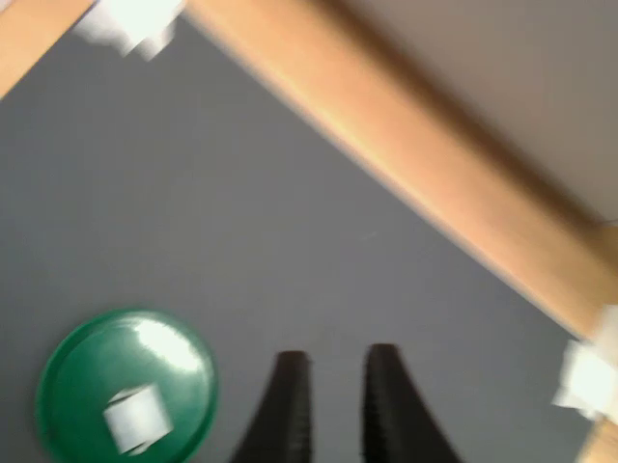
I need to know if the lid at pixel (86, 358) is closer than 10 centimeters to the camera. No
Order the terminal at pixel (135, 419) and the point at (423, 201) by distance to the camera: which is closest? The terminal at pixel (135, 419) is in front.
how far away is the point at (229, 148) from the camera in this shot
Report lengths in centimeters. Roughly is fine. Approximately 33 centimeters.
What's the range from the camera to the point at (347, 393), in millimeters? Somewhere near 331 millimeters.
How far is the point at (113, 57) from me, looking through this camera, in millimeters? About 323 millimeters.
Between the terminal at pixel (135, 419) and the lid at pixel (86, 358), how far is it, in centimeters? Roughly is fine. The distance is about 4 centimeters.
